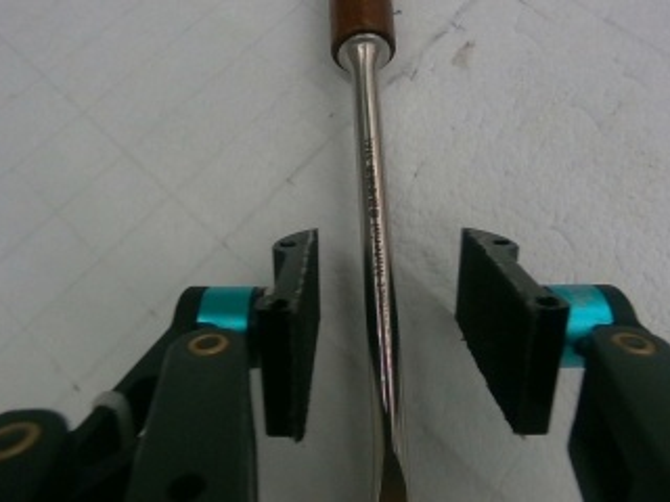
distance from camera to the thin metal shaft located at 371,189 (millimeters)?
96 millimeters
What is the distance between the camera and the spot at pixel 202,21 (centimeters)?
14.0 centimeters
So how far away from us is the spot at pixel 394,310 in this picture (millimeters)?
88 millimeters
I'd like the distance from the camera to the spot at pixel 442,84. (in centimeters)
13.0 centimeters
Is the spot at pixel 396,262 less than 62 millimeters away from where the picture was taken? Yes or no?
no
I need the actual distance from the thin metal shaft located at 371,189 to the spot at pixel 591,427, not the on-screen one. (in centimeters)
5.8 centimeters
